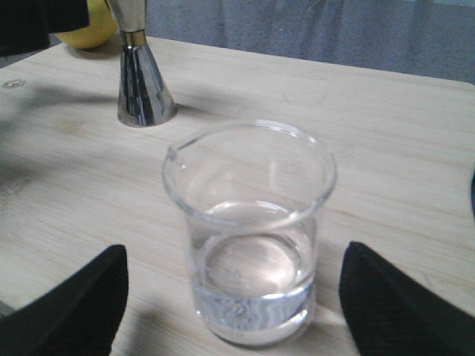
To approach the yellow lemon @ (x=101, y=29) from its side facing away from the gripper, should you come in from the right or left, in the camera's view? left
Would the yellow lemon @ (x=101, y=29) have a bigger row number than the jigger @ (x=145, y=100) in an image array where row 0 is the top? no
